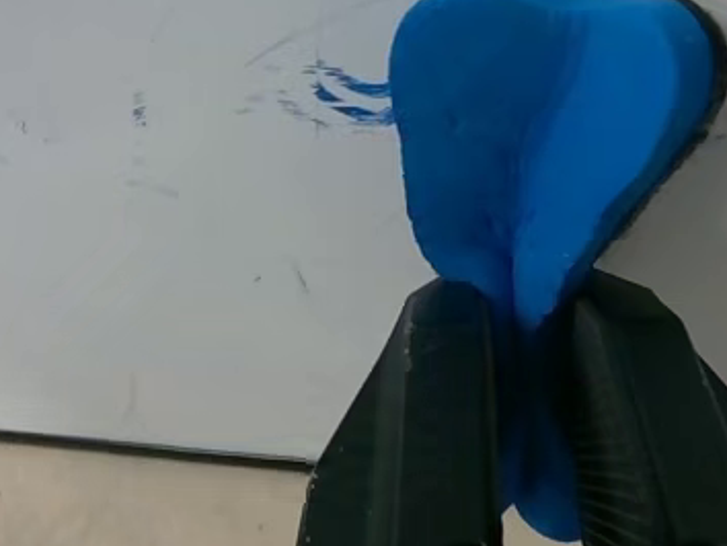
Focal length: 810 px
Operator: How far off is the blue eraser at x=545, y=136 from whoever took this picture?
1. 0.341 m
2. 0.683 m
3. 0.085 m
4. 0.170 m
Robot: 3
Operator: Is it the case that the point at x=565, y=304 lies farther from the camera than the point at x=29, y=74?
1. No
2. Yes
Robot: 1
Operator: Between the point at x=144, y=380 and the point at x=95, y=220, which is at greater depth?
1. the point at x=95, y=220
2. the point at x=144, y=380
Robot: 2
